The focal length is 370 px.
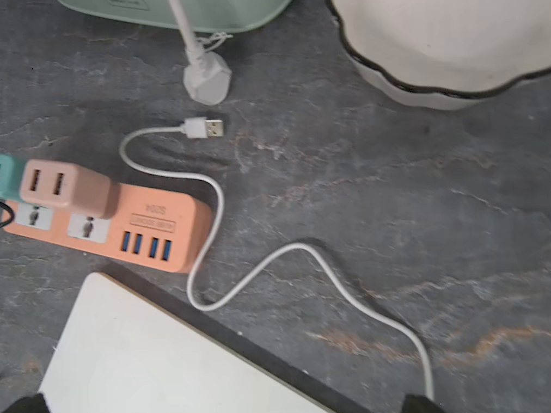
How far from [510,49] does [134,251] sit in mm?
258

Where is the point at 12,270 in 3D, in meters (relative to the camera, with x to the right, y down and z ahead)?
(-0.224, 0.051, 0.282)

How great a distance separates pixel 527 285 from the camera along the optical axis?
226 millimetres

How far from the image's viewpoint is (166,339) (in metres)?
0.239

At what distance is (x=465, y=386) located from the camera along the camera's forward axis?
8.73 inches

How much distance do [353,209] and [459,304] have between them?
78mm

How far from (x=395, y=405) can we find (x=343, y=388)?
1.15 inches

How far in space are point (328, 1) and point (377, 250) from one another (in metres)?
0.144

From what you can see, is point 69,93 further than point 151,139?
Yes

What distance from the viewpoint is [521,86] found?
243mm

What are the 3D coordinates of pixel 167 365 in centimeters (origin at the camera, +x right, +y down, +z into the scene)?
(-7.3, 9.9, 23.6)

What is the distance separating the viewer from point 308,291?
24.3 cm

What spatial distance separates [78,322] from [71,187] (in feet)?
0.352

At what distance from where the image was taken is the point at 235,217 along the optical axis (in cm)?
25.9

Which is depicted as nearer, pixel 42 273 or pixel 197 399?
pixel 197 399

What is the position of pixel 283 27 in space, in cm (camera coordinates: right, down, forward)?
(0.4, -12.4, 27.5)

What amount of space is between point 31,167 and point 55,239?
61 millimetres

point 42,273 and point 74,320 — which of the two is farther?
point 42,273

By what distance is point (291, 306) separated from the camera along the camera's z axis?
243 mm

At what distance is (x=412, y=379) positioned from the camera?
22.6cm

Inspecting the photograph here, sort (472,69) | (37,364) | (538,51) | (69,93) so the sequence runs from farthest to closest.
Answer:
1. (69,93)
2. (37,364)
3. (472,69)
4. (538,51)

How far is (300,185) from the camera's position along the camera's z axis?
0.255 m

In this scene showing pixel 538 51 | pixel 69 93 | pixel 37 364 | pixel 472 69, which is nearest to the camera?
pixel 538 51
